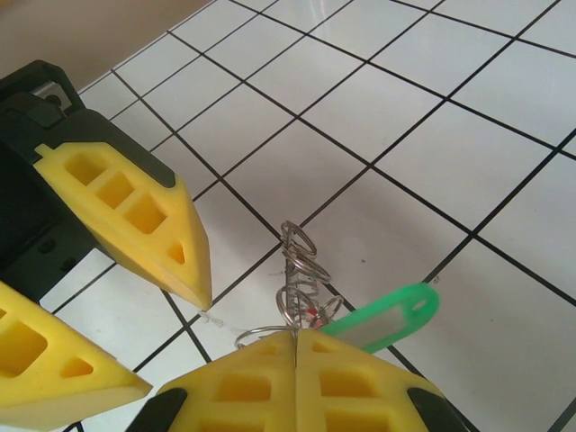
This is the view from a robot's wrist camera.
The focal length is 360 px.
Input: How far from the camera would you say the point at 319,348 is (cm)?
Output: 8.1 cm
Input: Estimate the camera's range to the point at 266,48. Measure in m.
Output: 0.438 m
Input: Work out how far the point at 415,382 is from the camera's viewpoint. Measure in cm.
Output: 6.4 cm
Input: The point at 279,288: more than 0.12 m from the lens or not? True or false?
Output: true
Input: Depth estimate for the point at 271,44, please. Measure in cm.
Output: 43.9 cm
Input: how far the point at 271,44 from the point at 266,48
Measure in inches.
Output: 0.3 in
